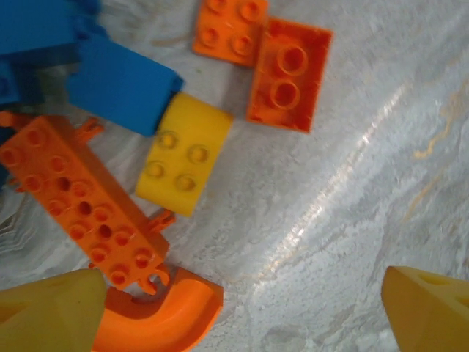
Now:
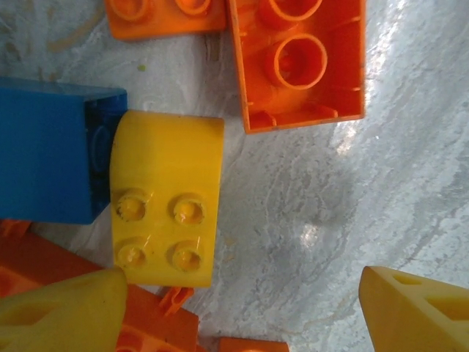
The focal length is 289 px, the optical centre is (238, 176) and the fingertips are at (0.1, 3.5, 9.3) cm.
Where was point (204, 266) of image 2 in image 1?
[195, 192]
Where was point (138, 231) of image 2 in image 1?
[166, 157]
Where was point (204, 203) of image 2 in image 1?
[210, 153]
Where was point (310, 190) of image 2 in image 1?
[271, 177]
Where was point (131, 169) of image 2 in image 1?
[175, 120]
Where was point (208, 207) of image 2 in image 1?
[211, 157]
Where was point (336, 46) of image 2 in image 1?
[305, 94]
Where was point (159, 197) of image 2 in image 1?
[186, 141]
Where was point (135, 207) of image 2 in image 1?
[170, 142]
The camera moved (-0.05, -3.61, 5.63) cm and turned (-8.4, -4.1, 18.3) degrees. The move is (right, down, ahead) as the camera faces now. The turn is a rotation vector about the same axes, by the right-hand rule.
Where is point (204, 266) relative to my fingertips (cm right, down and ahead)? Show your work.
Match in image 1: (195, 192)
Lens distortion: small
With the camera's turn undone = (195, 192) rotated by (8.4, 4.1, -18.3) degrees = (216, 160)
Disparity in y = 160 - 266 = -106 px
Pixels from centre = 160 - 176 = -16 px
Depth = (focal length × move down - pixels from centre × move ahead) / disparity = (289 × (-3.61) - (-16) × 5.63) / (-106) = (-1043.29 - (-90.08)) / (-106) = -953.21 / (-106) = 9.0 cm
Right of the camera = (x - centre x) × depth / focal length = (204 - 238) × 9.0 / 289 = -1.1 cm
Down from the camera = (y - centre y) × depth / focal length = (266 - 176) × 9.0 / 289 = 2.8 cm
Offset = (right, down, depth) - fingertips = (-1.1, 2.8, 9.0) - (0.1, 3.5, 9.3) = (-1.2, -0.7, -0.3) cm
Between the fingers? yes
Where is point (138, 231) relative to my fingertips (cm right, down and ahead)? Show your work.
Match in image 1: (166, 157)
Lens distortion: small
With the camera's turn undone = (166, 157) rotated by (8.4, 4.1, -18.3) degrees = (177, 136)
Disparity in y = 136 - 231 = -95 px
Pixels from centre = 136 - 176 = -40 px
Depth = (focal length × move down - pixels from centre × move ahead) / disparity = (289 × (-3.61) - (-40) × 5.63) / (-95) = (-1043.29 - (-225.2)) / (-95) = -818.09 / (-95) = 8.6 cm
Right of the camera = (x - centre x) × depth / focal length = (138 - 238) × 8.6 / 289 = -3.0 cm
Down from the camera = (y - centre y) × depth / focal length = (231 - 176) × 8.6 / 289 = 1.6 cm
Offset = (right, down, depth) - fingertips = (-3.0, 1.6, 8.6) - (0.1, 3.5, 9.3) = (-3.1, -1.9, -0.7) cm
Between the fingers? no
